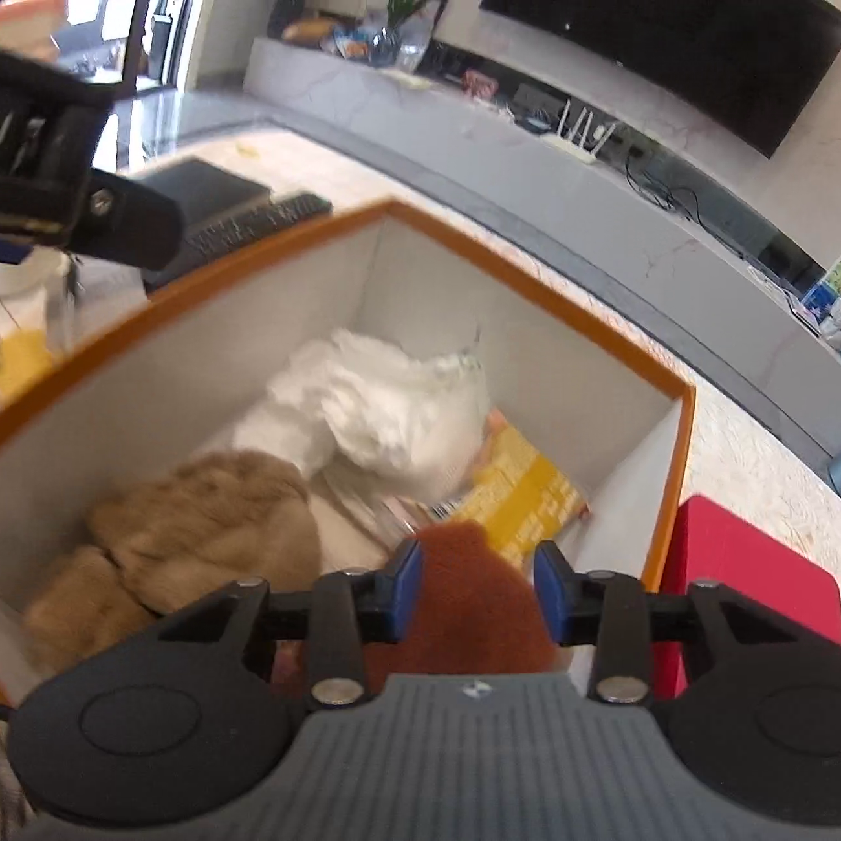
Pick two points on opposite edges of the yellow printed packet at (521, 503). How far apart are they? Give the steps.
Actual size: about 5.4 cm
Opposite edges: (478, 471), (558, 532)
Size in the image = sqrt((558 - 478)^2 + (532 - 471)^2) = 101 px
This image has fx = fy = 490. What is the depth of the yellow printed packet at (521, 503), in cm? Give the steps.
Distance from the camera = focal length * actual size / size in the image = 490 * 5.4 / 101 = 26.2 cm
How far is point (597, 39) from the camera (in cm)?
116.8
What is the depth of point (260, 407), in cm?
24.5
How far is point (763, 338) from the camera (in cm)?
139.3
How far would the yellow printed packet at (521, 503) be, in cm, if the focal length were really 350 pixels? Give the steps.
Distance from the camera = focal length * actual size / size in the image = 350 * 5.4 / 101 = 18.7 cm
